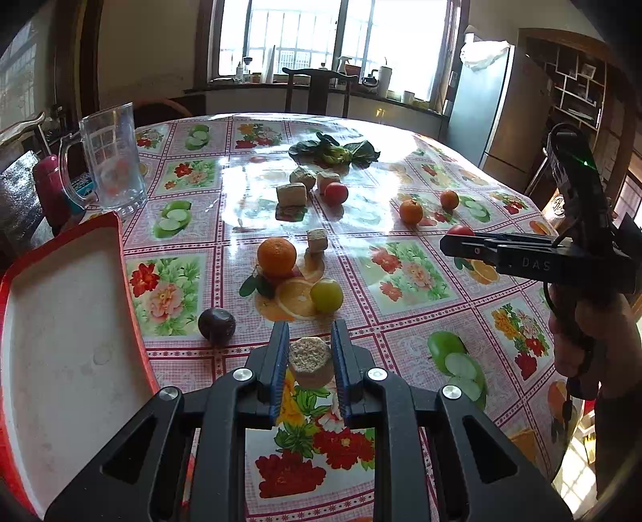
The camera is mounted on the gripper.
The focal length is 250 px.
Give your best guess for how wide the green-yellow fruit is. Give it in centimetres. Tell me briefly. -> About 2.7 cm.
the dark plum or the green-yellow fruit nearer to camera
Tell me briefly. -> The dark plum, it seems.
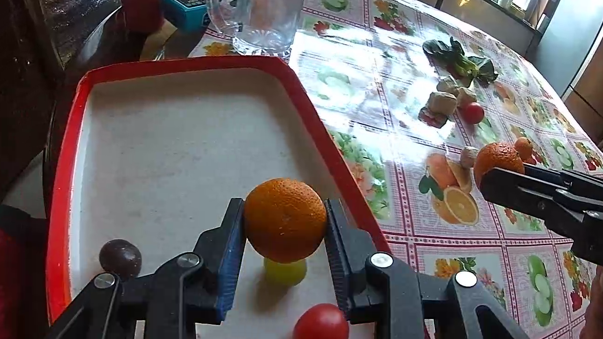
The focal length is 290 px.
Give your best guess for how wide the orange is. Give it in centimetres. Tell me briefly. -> About 3.1 cm.
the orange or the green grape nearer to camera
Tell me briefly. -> The orange, it seems.
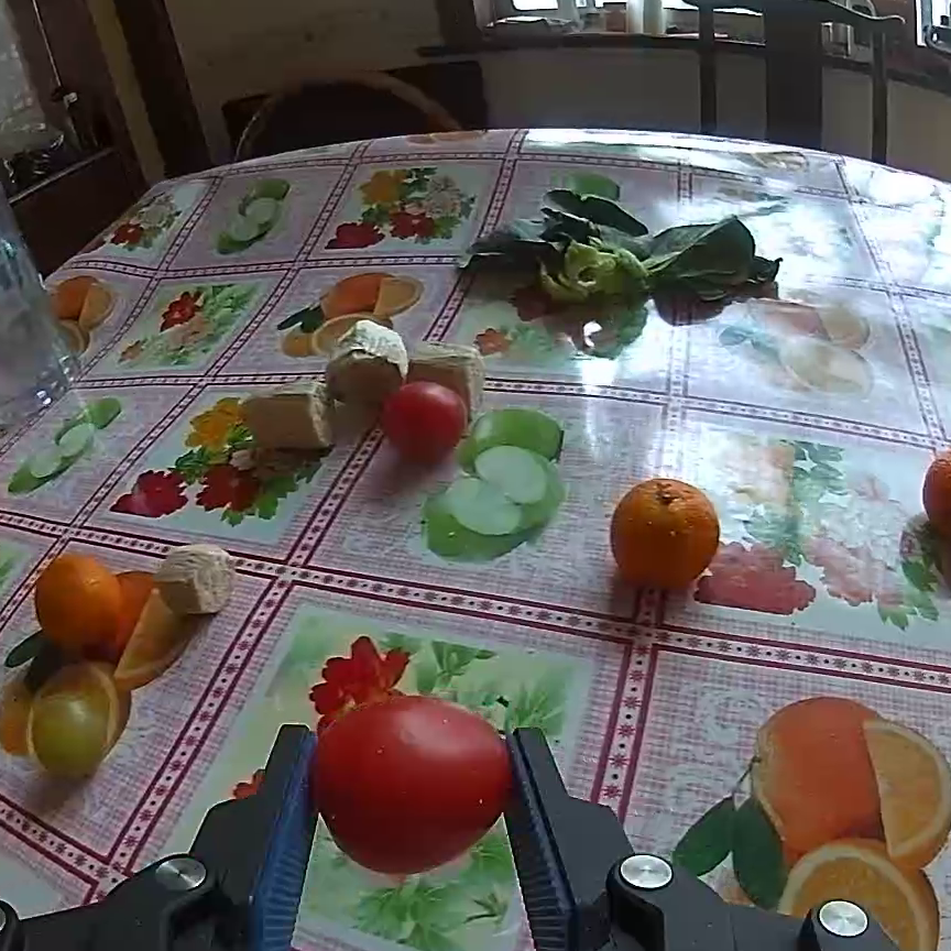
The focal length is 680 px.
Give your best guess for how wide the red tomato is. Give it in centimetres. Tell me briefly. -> About 3.2 cm.
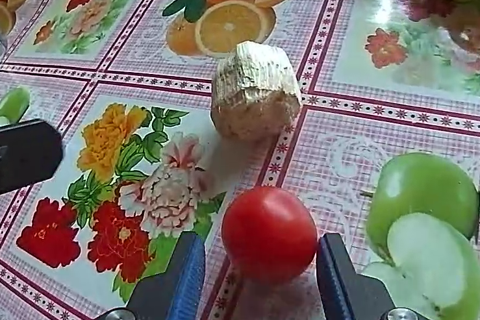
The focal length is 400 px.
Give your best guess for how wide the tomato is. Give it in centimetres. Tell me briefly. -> About 2.8 cm.
